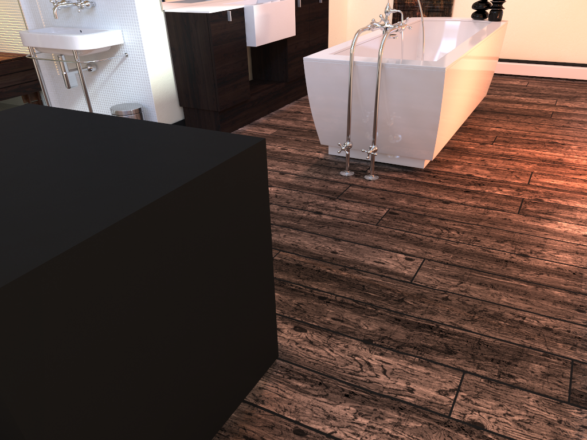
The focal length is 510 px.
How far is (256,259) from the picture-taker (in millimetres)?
1382

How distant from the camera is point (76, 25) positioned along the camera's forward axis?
3.53 metres

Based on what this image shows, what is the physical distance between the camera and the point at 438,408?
1520 millimetres

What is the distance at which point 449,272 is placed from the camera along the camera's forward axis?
6.99 ft

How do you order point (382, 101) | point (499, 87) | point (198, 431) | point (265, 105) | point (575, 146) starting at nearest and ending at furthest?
1. point (198, 431)
2. point (382, 101)
3. point (575, 146)
4. point (265, 105)
5. point (499, 87)

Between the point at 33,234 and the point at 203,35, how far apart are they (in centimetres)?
289

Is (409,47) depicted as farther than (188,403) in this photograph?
Yes

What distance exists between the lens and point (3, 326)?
2.41 ft

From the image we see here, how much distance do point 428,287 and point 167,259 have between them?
1295 millimetres

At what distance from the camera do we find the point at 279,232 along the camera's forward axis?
2.47 meters

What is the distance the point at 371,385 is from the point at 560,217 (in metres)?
1.55

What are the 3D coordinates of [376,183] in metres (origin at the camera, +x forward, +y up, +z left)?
(2.96, 0.33, -0.49)

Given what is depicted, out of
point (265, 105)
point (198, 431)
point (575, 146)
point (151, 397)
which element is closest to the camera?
point (151, 397)

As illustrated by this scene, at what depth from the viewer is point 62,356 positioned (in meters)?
0.85

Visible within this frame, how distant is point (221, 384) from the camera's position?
1.40 metres

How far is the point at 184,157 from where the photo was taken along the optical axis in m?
1.15

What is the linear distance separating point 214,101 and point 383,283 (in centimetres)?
215

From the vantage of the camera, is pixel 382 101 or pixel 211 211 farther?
pixel 382 101

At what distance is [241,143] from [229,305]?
41cm

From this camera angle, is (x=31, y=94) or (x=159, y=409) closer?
(x=159, y=409)

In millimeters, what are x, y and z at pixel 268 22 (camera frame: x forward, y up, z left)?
(3786, 1628, 186)

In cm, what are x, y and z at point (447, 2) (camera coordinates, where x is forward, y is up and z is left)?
(547, 257, -166)

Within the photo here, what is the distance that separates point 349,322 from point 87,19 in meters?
2.90
